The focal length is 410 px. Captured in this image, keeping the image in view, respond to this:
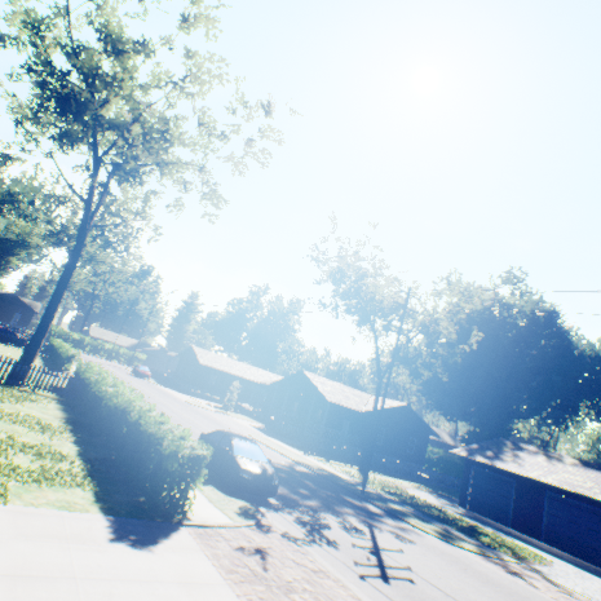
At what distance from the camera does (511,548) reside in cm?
2161

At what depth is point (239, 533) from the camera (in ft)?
38.3

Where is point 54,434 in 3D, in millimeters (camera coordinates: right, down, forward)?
(-8722, 4701, 15705)

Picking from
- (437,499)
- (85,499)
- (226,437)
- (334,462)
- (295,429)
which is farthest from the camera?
(295,429)

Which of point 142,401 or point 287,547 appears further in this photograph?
point 142,401

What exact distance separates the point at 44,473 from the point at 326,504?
37.0 ft

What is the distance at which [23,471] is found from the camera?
37.0 ft

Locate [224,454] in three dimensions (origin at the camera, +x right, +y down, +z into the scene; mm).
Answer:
(-2873, 5798, 16715)

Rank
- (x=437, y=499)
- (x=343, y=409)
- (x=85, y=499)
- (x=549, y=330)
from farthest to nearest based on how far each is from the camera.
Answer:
(x=549, y=330) → (x=343, y=409) → (x=437, y=499) → (x=85, y=499)

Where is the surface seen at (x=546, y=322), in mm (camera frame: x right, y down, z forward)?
(32735, 2766, 54468)

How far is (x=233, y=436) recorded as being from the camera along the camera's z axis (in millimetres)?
17510

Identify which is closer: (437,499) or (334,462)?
(437,499)

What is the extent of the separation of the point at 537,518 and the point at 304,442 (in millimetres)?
21337

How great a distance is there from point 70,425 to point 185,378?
163 ft

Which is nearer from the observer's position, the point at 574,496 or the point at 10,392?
the point at 10,392

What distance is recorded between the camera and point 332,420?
154 feet

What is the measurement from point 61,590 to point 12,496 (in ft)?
12.3

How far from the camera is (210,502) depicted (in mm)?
13383

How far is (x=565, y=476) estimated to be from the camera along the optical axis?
27.9 meters

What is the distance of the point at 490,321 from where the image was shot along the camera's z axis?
178ft

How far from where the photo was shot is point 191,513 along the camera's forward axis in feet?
39.0

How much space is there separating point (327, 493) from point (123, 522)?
1301 centimetres

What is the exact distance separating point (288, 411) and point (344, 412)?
10.5m
